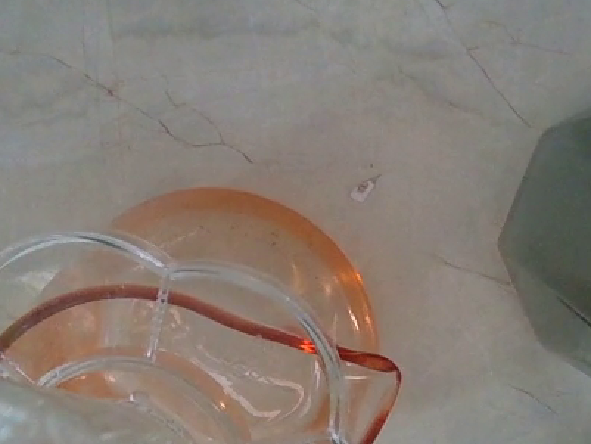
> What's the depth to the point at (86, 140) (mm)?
195 millimeters.
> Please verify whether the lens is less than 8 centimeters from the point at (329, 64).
No.
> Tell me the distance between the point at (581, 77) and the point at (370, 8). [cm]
6.8 centimeters.
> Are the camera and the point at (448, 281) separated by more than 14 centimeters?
Yes.
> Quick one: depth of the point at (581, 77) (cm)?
18.3 centimeters.
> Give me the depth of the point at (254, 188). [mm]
193 millimeters.
